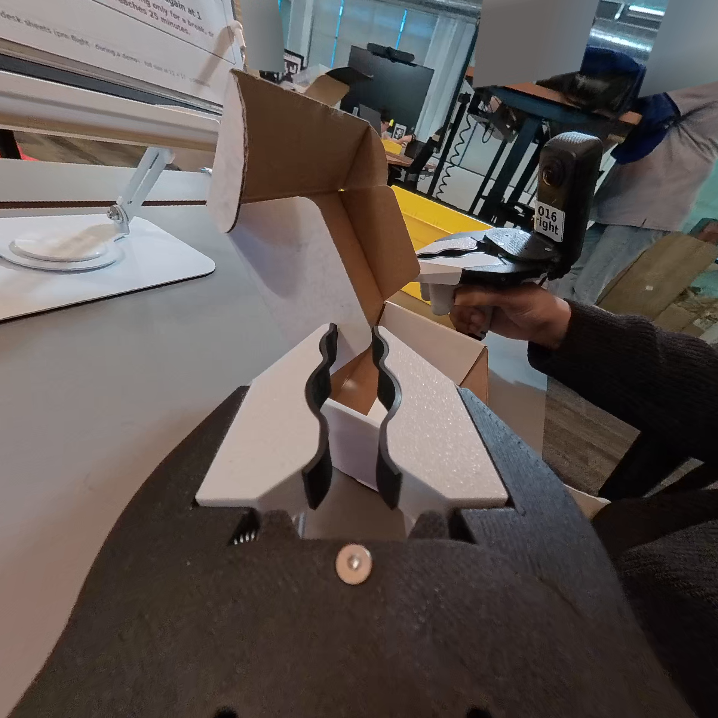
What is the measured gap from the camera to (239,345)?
0.262 meters

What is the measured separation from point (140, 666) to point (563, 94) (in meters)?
1.822

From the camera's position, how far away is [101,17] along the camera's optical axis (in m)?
0.184

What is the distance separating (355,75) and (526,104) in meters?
1.370

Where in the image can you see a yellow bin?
[435,221]

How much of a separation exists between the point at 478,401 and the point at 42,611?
18.0 cm

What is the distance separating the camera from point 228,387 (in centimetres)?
22.4

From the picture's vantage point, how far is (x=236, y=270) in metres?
0.361

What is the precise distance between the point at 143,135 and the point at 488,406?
0.359m

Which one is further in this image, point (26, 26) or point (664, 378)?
point (664, 378)

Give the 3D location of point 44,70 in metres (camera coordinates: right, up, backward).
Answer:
(-0.174, 0.160, -0.167)

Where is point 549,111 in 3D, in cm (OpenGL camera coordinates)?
(82.1, 106.9, -130.1)

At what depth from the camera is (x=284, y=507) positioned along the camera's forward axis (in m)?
0.066

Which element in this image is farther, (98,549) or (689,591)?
(689,591)

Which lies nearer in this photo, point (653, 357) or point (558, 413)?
point (653, 357)

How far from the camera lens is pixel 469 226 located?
541mm

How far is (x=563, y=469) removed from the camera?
4.372ft

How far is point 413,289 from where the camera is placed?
447 mm
